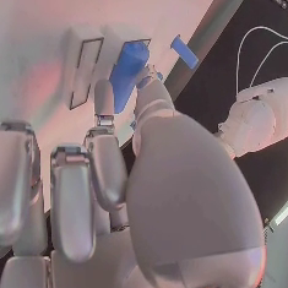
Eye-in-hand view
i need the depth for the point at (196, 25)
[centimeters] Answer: 27.0 centimeters
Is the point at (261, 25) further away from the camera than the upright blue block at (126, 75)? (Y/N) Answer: Y
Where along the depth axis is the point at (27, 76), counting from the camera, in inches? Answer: 3.3 inches
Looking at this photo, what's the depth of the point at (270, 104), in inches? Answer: 11.5 inches
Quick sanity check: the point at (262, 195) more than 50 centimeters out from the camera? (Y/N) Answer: Y
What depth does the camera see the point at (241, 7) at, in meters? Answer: 0.523 meters
